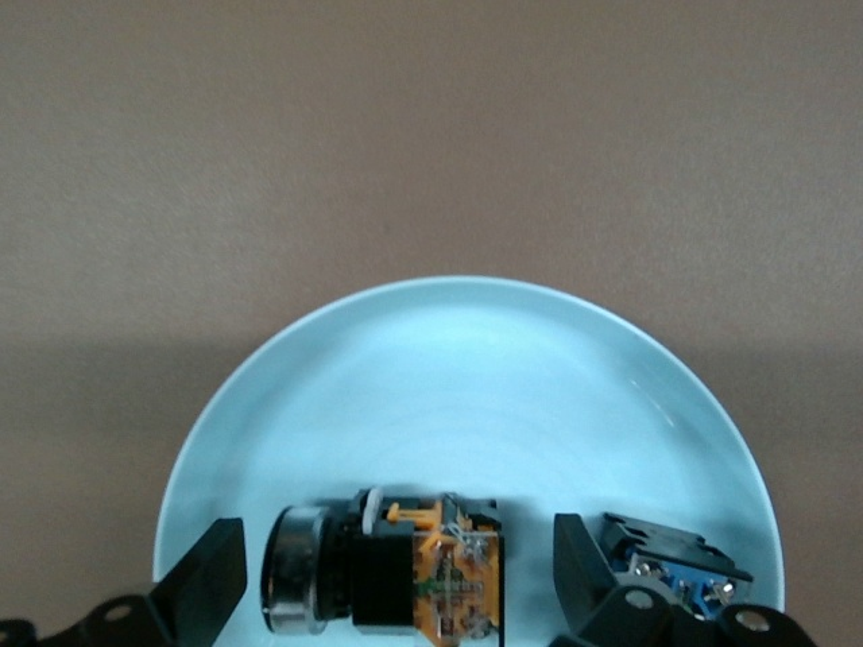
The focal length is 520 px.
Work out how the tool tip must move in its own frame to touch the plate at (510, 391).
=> Right 3.4 cm, up 4.3 cm, forward 0.2 cm.
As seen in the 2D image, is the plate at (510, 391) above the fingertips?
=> Yes.
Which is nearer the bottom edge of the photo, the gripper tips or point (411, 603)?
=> Point (411, 603).
